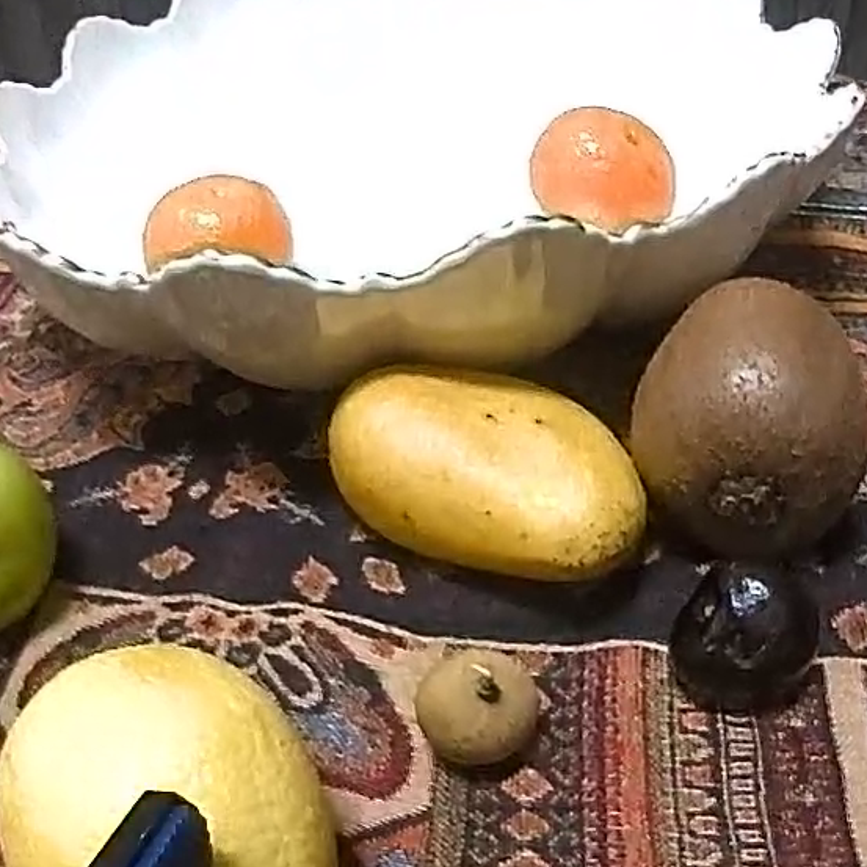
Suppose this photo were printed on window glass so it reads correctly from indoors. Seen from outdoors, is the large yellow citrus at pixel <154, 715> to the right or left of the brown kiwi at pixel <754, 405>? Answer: right
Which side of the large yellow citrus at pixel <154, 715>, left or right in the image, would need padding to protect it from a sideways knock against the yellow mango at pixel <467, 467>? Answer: right
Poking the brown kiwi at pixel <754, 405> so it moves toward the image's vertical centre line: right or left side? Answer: right
